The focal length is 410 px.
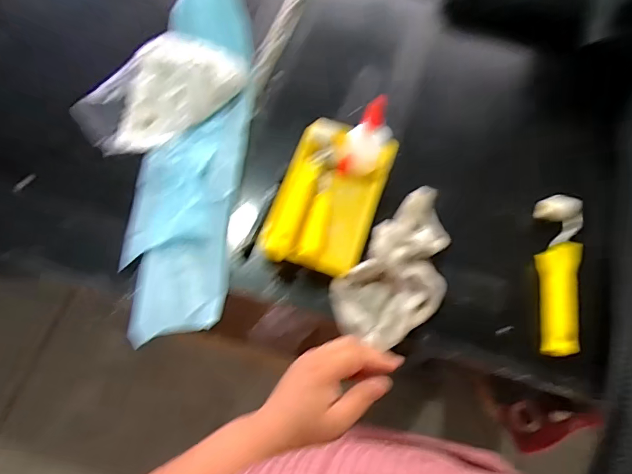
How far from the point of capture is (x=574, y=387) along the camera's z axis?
470mm

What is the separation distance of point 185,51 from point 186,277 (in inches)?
12.78

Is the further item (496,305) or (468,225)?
(468,225)

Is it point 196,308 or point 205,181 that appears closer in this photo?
point 196,308

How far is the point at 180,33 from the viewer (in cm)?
59.4

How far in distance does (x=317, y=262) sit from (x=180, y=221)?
7.37 inches

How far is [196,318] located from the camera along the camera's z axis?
18.81 inches

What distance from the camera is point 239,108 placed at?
599 millimetres

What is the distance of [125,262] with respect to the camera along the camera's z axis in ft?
1.64

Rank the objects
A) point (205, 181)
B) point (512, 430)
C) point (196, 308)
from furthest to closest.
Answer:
point (512, 430), point (205, 181), point (196, 308)

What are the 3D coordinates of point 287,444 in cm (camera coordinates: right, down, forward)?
(-2.4, 17.5, 34.3)

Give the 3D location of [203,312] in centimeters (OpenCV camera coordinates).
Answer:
(-13.5, 9.0, 48.6)

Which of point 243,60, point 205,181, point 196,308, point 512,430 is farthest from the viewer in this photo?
point 512,430

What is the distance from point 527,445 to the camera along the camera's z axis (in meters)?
1.06

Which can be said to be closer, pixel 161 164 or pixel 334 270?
pixel 334 270

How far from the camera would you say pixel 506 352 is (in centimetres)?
49.8

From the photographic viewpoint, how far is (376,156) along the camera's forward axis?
21.15 inches

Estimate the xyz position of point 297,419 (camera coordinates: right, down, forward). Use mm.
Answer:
(-16, 157, 349)

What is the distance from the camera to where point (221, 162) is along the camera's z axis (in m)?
0.56

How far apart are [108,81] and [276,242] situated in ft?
1.08

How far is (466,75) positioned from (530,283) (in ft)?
1.14

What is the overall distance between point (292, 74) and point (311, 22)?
0.359ft

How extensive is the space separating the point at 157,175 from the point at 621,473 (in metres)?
0.65
